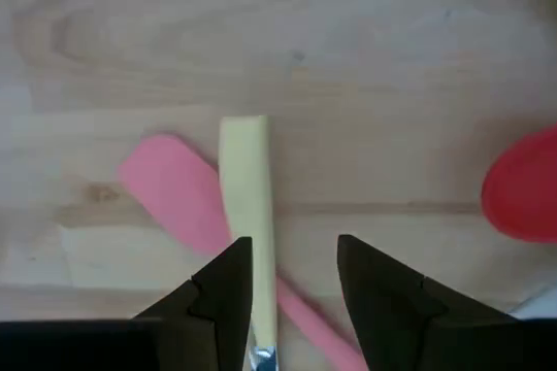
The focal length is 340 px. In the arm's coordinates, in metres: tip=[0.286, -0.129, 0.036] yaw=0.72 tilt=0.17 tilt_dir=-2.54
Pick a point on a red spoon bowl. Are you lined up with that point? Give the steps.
Red spoon bowl: at (537, 180)
Going straight down, the gripper lands at: (300, 202)
Error right in the image ≈ 0.076 m
Error up in the image ≈ 0.021 m
Image right, in the arm's axes = (cos(yaw), sin(yaw)) = (cos(0.72), sin(0.72)) = (0.752, 0.659)
Image up, in the arm's axes = (-sin(yaw), cos(yaw)) = (-0.659, 0.752)
Move = error right × image right + error up × image up = 0.076 × (0.752, 0.659) + 0.021 × (-0.659, 0.752) = (0.043, 0.066) m
Target = tip + move = (0.286, -0.129) + (0.043, 0.066) = (0.329, -0.063) m
Length of the move = √(0.043² + 0.066²) = 0.079 m
Lined up (within 0.02 m)? 0.079 ≥ 0.02, so no
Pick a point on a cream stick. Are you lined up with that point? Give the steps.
Cream stick: at (244, 186)
Going straight down, the gripper lands at: (300, 202)
Error right in the image ≈ -0.023 m
Error up in the image ≈ 0.011 m
Image right, in the arm's axes = (cos(yaw), sin(yaw)) = (cos(0.72), sin(0.72)) = (0.752, 0.659)
Image up, in the arm's axes = (-sin(yaw), cos(yaw)) = (-0.659, 0.752)
Move = error right × image right + error up × image up = -0.023 × (0.752, 0.659) + 0.011 × (-0.659, 0.752) = (-0.025, -0.007) m
Target = tip + move = (0.286, -0.129) + (-0.025, -0.007) = (0.261, -0.136) m
Length of the move = √((-0.025)² + (-0.007)²) = 0.026 m
Lined up (within 0.02 m)? 0.026 ≥ 0.02, so no
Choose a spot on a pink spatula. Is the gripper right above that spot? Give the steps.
Pink spatula: at (176, 196)
Going straight down, the gripper lands at: (300, 202)
Error right in the image ≈ -0.056 m
Error up in the image ≈ 0.001 m
Image right, in the arm's axes = (cos(yaw), sin(yaw)) = (cos(0.72), sin(0.72)) = (0.752, 0.659)
Image up, in the arm's axes = (-sin(yaw), cos(yaw)) = (-0.659, 0.752)
Move = error right × image right + error up × image up = -0.056 × (0.752, 0.659) + 0.001 × (-0.659, 0.752) = (-0.043, -0.036) m
Target = tip + move = (0.286, -0.129) + (-0.043, -0.036) = (0.243, -0.165) m
Length of the move = √((-0.043)² + (-0.036)²) = 0.056 m
Lined up (within 0.02 m)? 0.056 ≥ 0.02, so no
